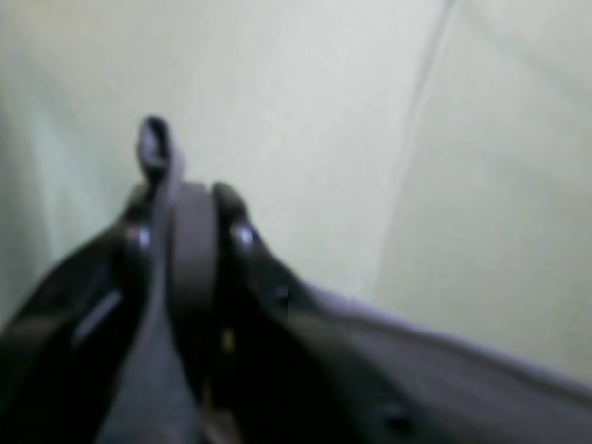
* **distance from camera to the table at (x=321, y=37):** 0.31 meters
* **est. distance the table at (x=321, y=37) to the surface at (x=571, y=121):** 0.14 meters
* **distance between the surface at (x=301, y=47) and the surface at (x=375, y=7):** 0.06 meters
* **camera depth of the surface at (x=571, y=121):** 0.33 meters
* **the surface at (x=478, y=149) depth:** 0.30 meters
